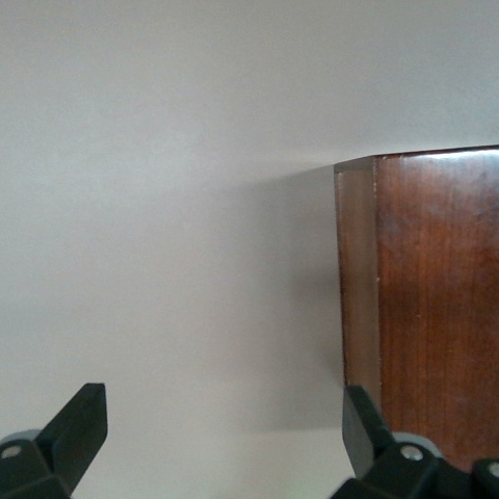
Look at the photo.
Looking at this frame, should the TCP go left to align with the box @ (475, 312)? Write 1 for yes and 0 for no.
0

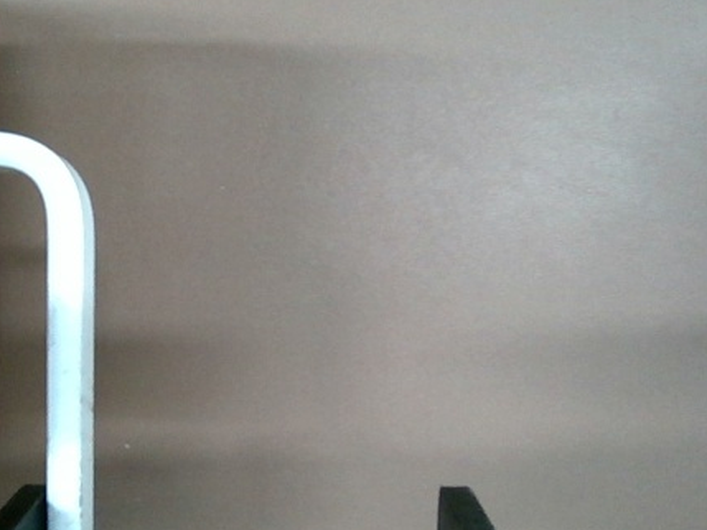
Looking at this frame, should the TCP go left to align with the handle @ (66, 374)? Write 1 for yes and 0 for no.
1

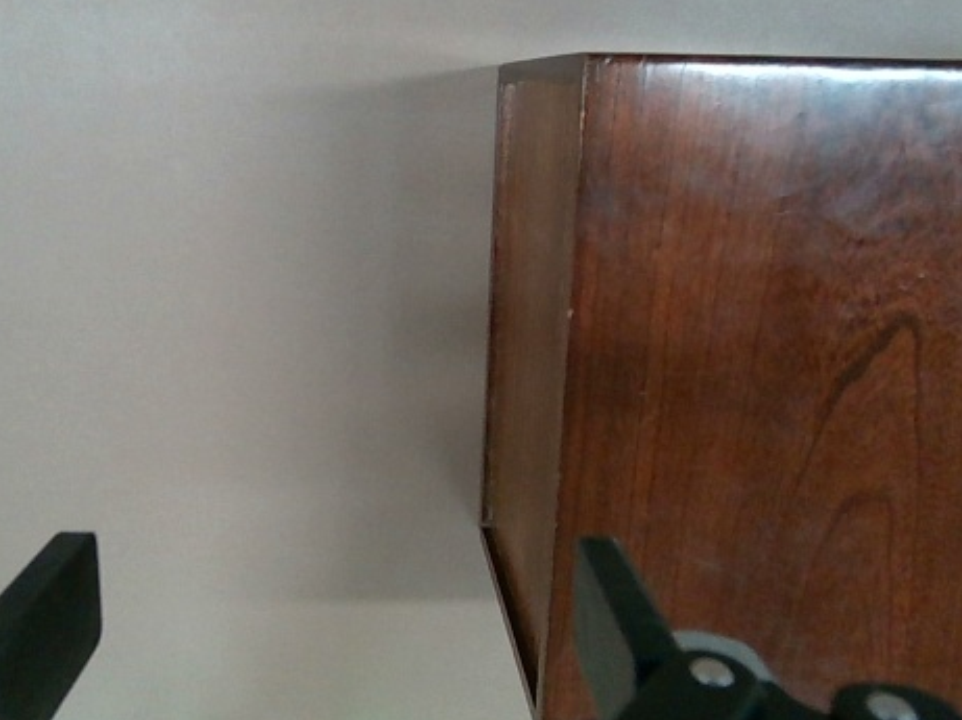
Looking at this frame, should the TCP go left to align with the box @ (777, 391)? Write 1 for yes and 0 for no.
0

